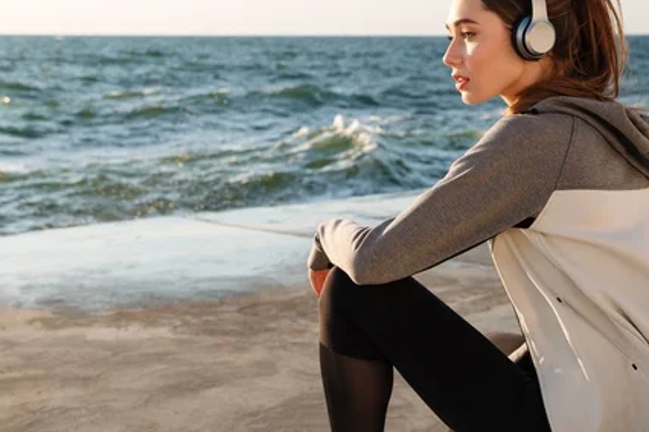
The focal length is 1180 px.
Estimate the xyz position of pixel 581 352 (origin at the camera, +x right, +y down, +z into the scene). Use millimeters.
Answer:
(466, 247, 2131)

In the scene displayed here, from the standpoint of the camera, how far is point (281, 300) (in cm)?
530

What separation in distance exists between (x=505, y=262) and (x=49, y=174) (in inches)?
439

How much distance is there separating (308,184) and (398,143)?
4.50 meters

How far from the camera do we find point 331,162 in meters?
13.9

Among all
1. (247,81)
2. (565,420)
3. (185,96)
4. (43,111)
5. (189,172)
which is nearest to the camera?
(565,420)

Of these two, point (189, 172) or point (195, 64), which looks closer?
point (189, 172)

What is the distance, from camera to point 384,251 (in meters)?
2.16

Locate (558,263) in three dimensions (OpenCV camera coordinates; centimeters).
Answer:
(42, 9, 214)

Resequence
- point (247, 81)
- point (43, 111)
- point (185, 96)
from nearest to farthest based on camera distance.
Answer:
point (43, 111)
point (185, 96)
point (247, 81)

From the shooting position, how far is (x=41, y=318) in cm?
499

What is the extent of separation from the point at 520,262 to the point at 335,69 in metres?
43.9

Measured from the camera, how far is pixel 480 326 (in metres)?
4.79

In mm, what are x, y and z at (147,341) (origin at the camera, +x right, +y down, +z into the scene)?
(-694, 492, 4637)

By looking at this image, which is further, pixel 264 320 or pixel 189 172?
pixel 189 172

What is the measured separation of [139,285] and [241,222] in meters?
1.99

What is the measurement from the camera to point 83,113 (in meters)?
22.0

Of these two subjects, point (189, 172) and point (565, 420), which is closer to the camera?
point (565, 420)

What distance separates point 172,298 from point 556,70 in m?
3.29

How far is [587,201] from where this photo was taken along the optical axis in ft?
7.01

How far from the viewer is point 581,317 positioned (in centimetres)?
215

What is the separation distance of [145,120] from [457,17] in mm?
18729

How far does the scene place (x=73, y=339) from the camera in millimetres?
4657
